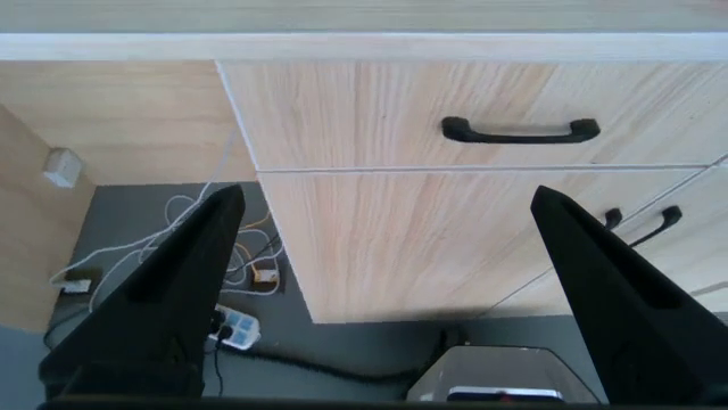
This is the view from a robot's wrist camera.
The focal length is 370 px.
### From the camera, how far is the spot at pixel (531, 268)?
Approximately 25.1 in.

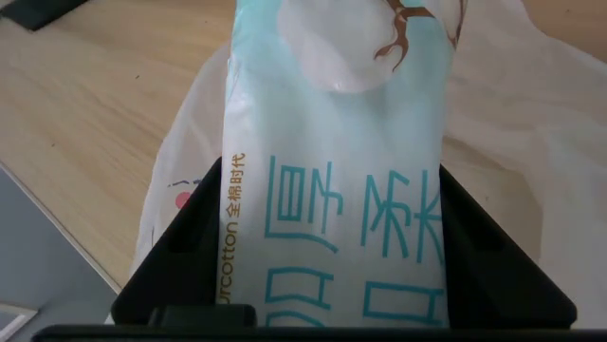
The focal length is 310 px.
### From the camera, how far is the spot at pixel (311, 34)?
Approximately 3.5 in.

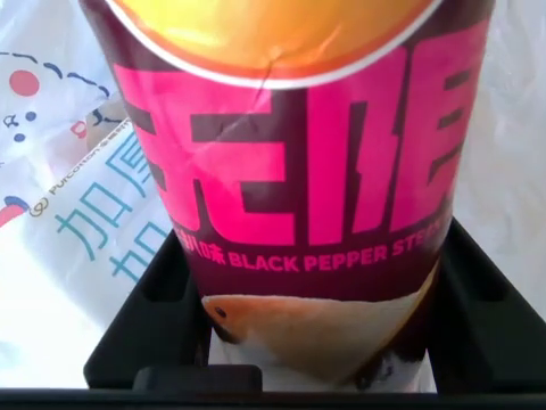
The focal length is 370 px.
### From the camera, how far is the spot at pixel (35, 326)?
Approximately 5.6 in.

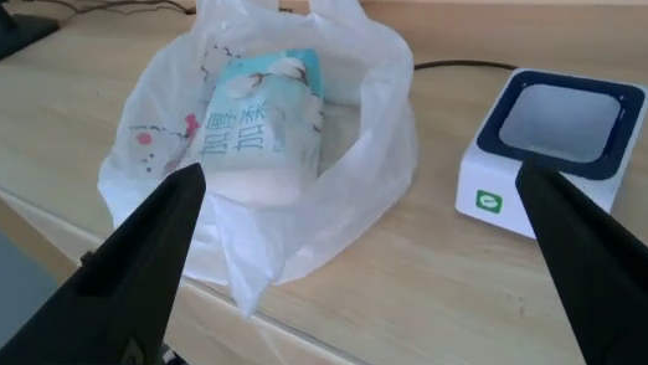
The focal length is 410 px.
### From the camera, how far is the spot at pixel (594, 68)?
Approximately 15.9 in.

